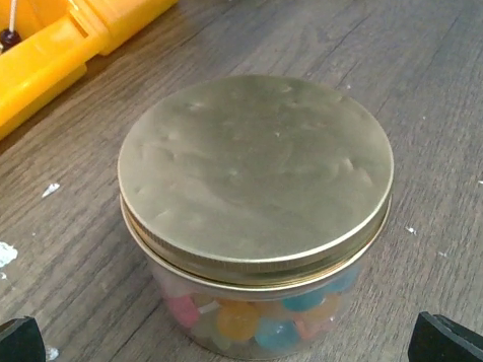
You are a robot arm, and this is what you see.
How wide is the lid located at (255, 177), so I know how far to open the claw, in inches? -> Somewhere near 3.0 inches.
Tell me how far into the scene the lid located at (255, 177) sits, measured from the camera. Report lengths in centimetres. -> Around 11.2 centimetres.
